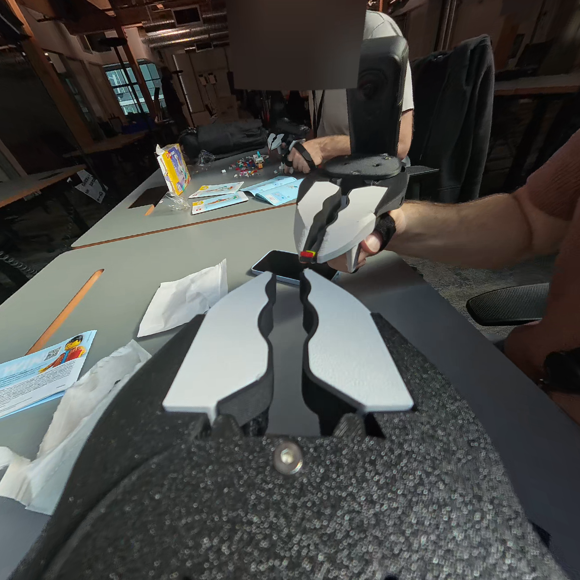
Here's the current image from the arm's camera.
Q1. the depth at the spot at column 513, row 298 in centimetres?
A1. Approximately 44.5 cm

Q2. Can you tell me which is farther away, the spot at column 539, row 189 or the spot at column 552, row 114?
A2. The spot at column 552, row 114

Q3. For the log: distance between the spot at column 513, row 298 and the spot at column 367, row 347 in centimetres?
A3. Approximately 53.0 cm

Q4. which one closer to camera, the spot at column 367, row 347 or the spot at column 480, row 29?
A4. The spot at column 367, row 347

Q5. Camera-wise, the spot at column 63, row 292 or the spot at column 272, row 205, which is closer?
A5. The spot at column 63, row 292

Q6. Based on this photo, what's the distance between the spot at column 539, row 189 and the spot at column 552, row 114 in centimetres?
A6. Approximately 264.3 cm

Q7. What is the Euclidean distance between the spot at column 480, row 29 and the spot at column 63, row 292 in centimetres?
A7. Approximately 643.3 cm

